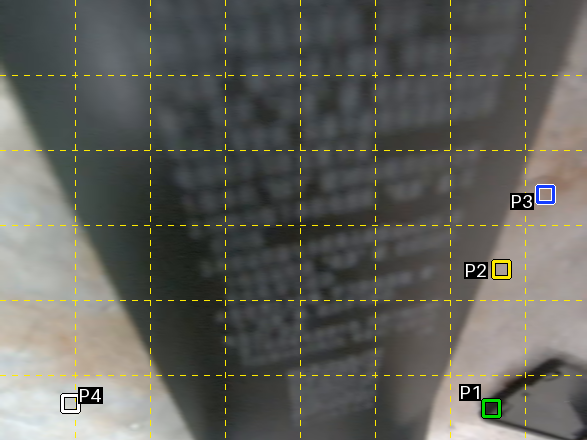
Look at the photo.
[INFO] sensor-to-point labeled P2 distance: 66 mm
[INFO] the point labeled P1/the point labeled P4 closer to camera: the point labeled P4
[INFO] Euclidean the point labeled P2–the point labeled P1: 49 mm
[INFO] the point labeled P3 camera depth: 57 mm
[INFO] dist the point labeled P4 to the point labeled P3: 84 mm
